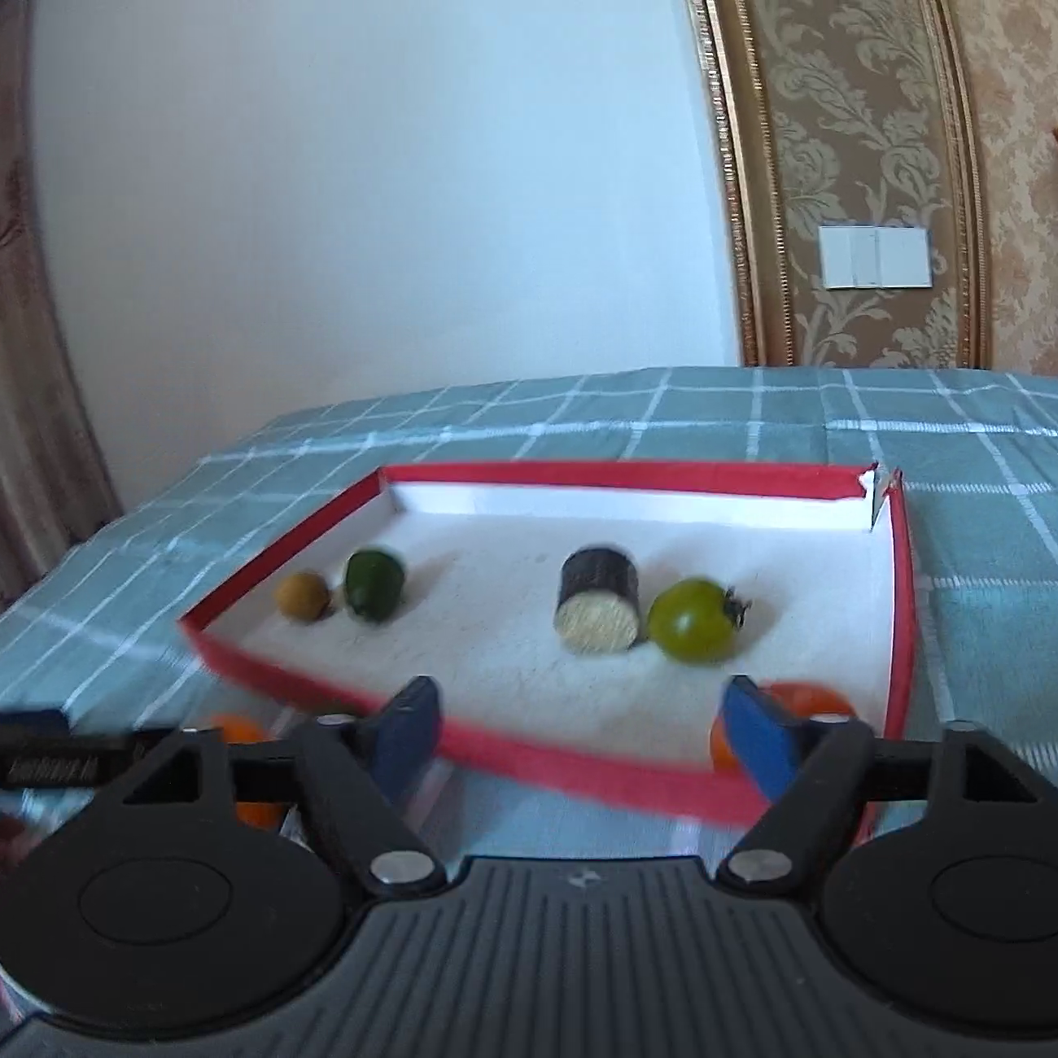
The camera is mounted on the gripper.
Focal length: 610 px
Planning a pinch grasp: is the green fruit seen at [694, 618] narrower than the 2 inches finger gap? (yes/no) -> Yes
depth of the green fruit seen at [694, 618]
A rough figure will do. -> About 9 inches
